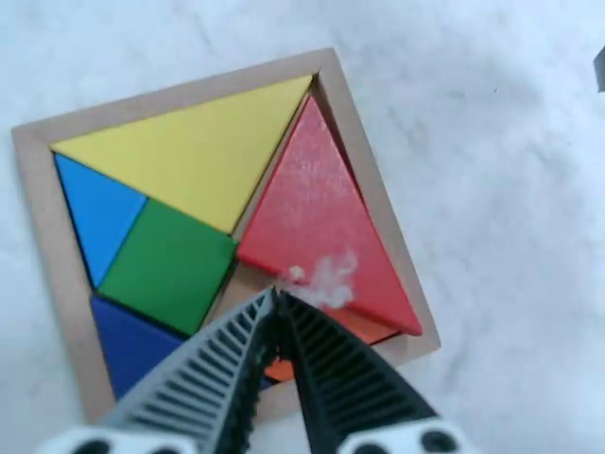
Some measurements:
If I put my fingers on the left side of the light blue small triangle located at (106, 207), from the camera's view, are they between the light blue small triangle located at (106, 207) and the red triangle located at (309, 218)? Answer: No.
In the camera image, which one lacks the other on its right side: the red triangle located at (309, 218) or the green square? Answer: The red triangle.
